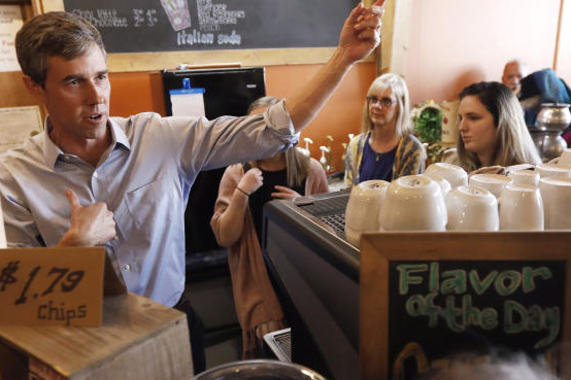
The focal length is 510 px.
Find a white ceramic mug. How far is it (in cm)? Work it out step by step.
Location: (364, 209)
Edges: (350, 242), (376, 179)
Apparent span = √((376 − 350)² + (242 − 179)²) = 68 px
Actual span ≈ 10.7 cm
Distance = focal length × actual span ÷ apparent span = 510 × 10.7 ÷ 68 = 80.2 cm
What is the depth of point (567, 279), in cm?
61.1
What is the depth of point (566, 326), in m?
0.625
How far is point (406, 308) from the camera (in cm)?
63.3
